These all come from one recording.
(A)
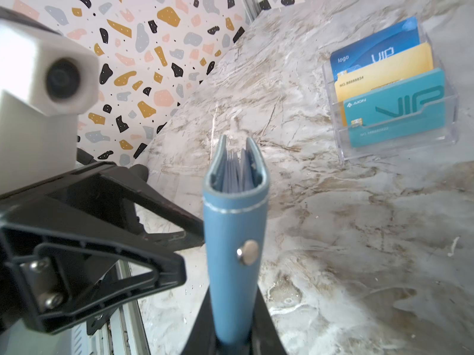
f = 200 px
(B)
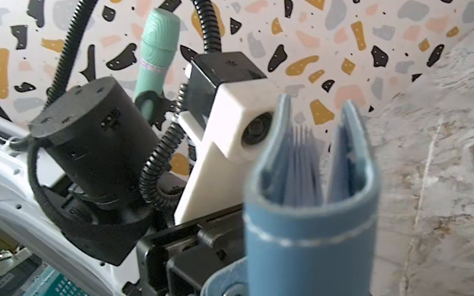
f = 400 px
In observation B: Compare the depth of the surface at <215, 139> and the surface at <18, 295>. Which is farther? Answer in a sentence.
The farther one is the surface at <18, 295>.
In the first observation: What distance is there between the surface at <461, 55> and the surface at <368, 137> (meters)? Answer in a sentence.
My estimate is 0.150 meters.
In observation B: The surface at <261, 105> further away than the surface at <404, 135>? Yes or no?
no
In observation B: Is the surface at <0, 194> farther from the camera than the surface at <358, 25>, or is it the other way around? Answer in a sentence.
I think the surface at <358, 25>.
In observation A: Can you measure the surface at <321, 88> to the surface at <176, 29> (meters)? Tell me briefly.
~0.482 meters
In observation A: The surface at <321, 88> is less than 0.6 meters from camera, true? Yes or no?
yes
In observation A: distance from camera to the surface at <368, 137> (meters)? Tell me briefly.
0.238 meters.
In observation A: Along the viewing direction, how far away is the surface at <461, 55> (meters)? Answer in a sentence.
The depth is 0.245 meters.
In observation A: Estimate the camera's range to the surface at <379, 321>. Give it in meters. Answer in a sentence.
The camera is 0.170 meters from the surface at <379, 321>.
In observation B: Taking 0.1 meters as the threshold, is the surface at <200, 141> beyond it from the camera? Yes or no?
yes
